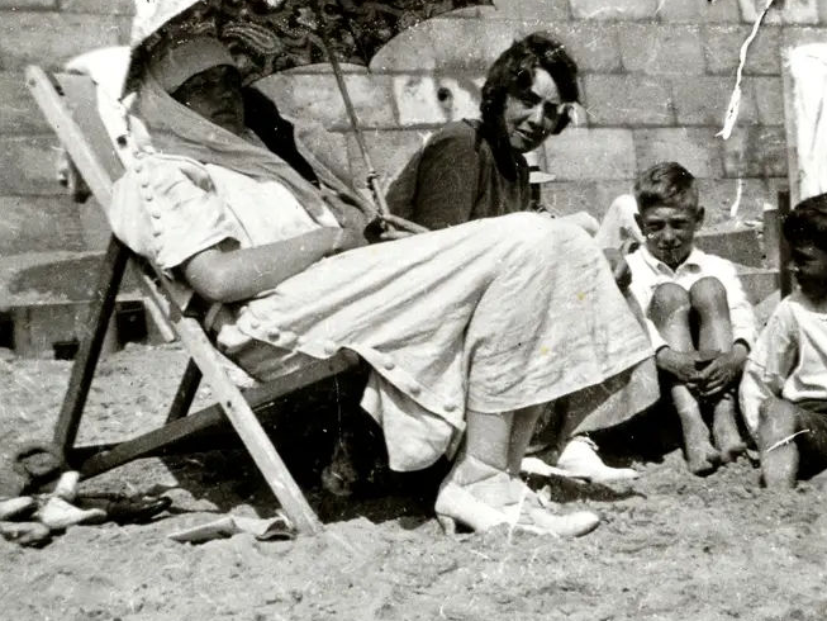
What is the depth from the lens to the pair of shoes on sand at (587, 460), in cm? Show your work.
Opposite edges: (521, 460), (639, 475)
Physical size across the view: about 34.8 cm
Size in the image = sqrt((639 - 521)^2 + (475 - 460)^2) = 119 px
Focal length: about 1370 px
Distance from the camera = focal length * physical size / size in the image = 1370 * 34.8 / 119 = 400.6 cm
